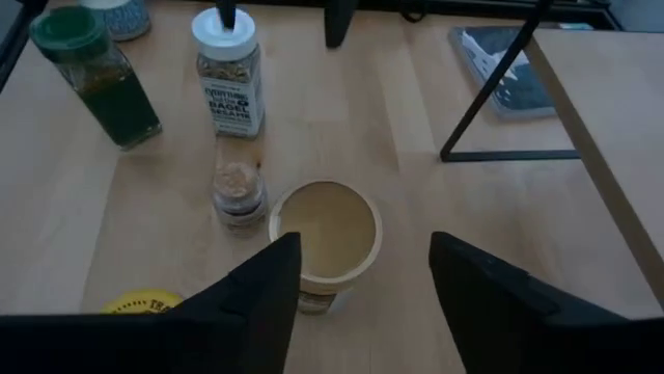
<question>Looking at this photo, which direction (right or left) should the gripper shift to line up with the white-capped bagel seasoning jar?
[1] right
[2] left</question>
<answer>2</answer>
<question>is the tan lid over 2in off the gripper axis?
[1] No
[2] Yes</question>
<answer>1</answer>
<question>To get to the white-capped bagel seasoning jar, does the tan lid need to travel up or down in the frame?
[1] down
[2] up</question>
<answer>2</answer>
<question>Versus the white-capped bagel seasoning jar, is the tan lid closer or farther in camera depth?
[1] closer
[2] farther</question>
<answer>1</answer>
